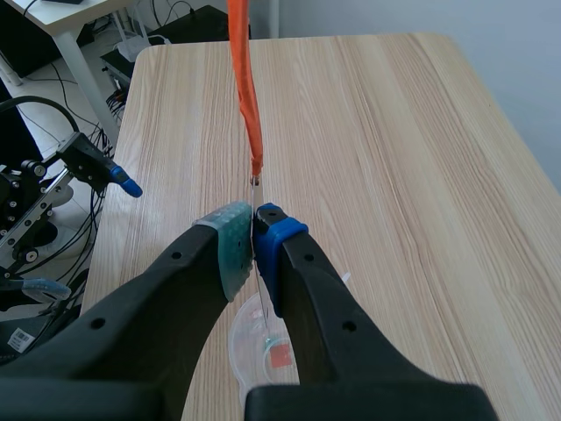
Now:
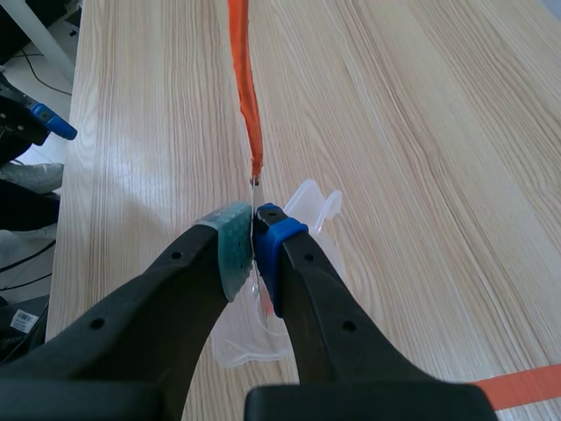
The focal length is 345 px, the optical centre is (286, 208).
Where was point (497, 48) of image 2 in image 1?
[481, 163]
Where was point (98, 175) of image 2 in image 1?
[134, 219]
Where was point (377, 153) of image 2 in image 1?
[377, 238]
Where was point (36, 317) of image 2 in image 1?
[32, 338]
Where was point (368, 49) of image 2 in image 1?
[377, 146]
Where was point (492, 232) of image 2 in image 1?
[465, 320]
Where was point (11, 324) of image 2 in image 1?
[9, 342]
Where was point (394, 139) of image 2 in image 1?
[392, 227]
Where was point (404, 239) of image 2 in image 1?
[393, 316]
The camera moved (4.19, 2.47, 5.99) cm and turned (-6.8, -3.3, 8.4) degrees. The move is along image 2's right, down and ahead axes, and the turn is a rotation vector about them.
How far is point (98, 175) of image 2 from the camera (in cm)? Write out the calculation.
Same point in image 1: (134, 219)
Lens distortion: small
Corrected for the turn = (134, 219) rotated by (6.8, 3.3, -8.4) degrees = (157, 199)
Disparity in x = 157 - 98 = 59 px
Pixels from centre = 157 - 286 = -129 px
Depth = (focal length × move right - pixels from centre × move ahead) / disparity = (345 × 4.19 - (-129) × 5.99) / 59 = (1445.55 - (-772.71)) / 59 = 2218.26 / 59 = 37.6 cm
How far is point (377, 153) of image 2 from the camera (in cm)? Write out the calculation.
Same point in image 1: (377, 238)
Lens distortion: small
Corrected for the turn = (377, 238) rotated by (6.8, 3.3, -8.4) degrees = (399, 182)
Disparity in y = 182 - 153 = 29 px
Pixels from centre = 182 - 208 = -26 px
Depth = (focal length × move down - pixels from centre × move ahead) / disparity = (345 × 2.47 - (-26) × 5.99) / 29 = (852.15 - (-155.74)) / 29 = 1007.89 / 29 = 34.8 cm
